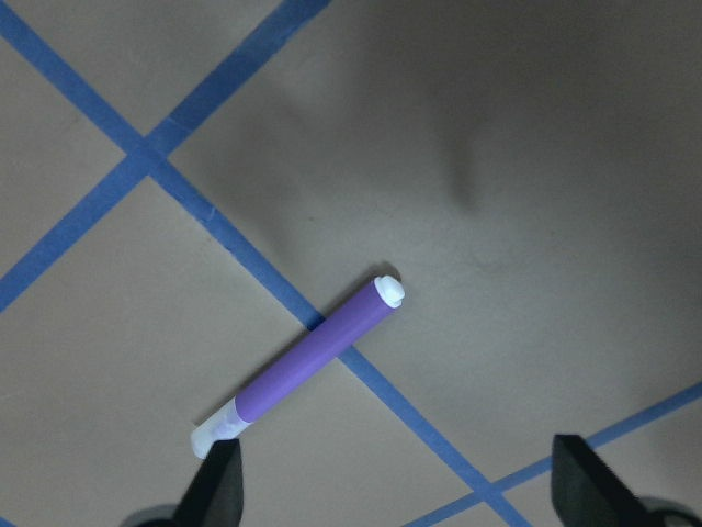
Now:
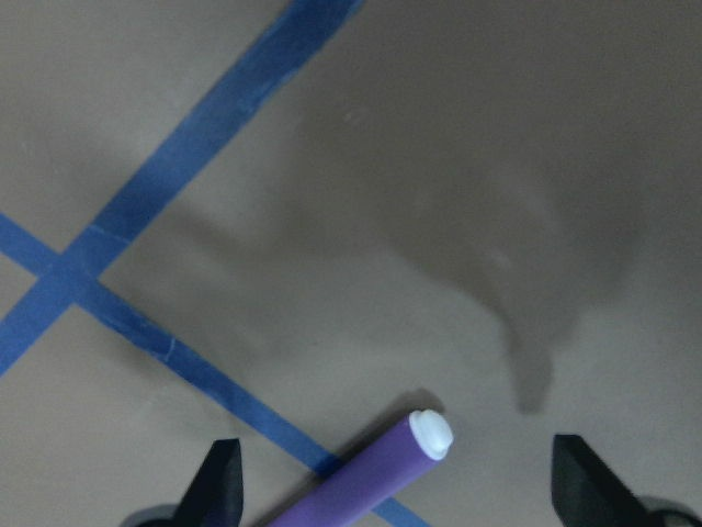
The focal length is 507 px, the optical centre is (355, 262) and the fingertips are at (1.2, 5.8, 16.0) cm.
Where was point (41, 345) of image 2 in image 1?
[120, 207]
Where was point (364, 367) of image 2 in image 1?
[345, 239]
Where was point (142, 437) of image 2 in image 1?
[179, 289]
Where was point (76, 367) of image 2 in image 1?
[142, 227]
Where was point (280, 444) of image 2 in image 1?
[280, 300]
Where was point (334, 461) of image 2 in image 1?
[319, 318]
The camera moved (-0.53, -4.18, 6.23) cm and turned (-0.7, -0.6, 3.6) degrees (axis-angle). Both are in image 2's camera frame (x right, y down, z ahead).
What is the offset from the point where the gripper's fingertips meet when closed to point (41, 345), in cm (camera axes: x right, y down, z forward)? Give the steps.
Same point in image 1: (120, 207)
Lens distortion: small
Without the rotation = (120, 207) rotated by (0.7, 0.6, -3.6) degrees = (123, 216)
Shift in y = 216 − 345 = -129 px
Pixels from centre = 216 − 262 = -46 px
Depth = (focal length × move down − pixels from centre × move ahead) ÷ shift = (507 × (-4.18) − (-46) × 6.23) ÷ (-129) = (-2119.26 − (-286.58)) ÷ (-129) = -1832.68 ÷ (-129) = 14.2 cm
Right of the camera = (x − centre x) × depth ÷ focal length = (41 − 355) × 14.2 ÷ 507 = -8.8 cm
Down from the camera = (y − centre y) × depth ÷ focal length = (345 − 262) × 14.2 ÷ 507 = 2.3 cm
From the fingertips = (right, down, depth) − fingertips = (-8.8, 2.3, 14.2) − (1.2, 5.8, 16.0) = (-10.0, -3.5, -1.8) cm
If I closed now, would that point be between the fingertips? no
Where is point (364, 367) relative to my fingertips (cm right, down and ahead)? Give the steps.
Same point in image 1: (345, 239)
Lens distortion: small
Without the rotation = (345, 239) rotated by (0.7, 0.6, -3.6) degrees = (349, 233)
Shift in y = 233 − 367 = -134 px
Pixels from centre = 233 − 262 = -29 px
Depth = (focal length × move down − pixels from centre × move ahead) ÷ shift = (507 × (-4.18) − (-29) × 6.23) ÷ (-134) = (-2119.26 − (-180.67)) ÷ (-134) = -1938.59 ÷ (-134) = 14.5 cm
Right of the camera = (x − centre x) × depth ÷ focal length = (364 − 355) × 14.5 ÷ 507 = 0.3 cm
Down from the camera = (y − centre y) × depth ÷ focal length = (367 − 262) × 14.5 ÷ 507 = 3.0 cm
From the fingertips = (right, down, depth) − fingertips = (0.3, 3.0, 14.5) − (1.2, 5.8, 16.0) = (-0.9, -2.8, -1.5) cm
If I closed now, would that point be between the fingertips? no
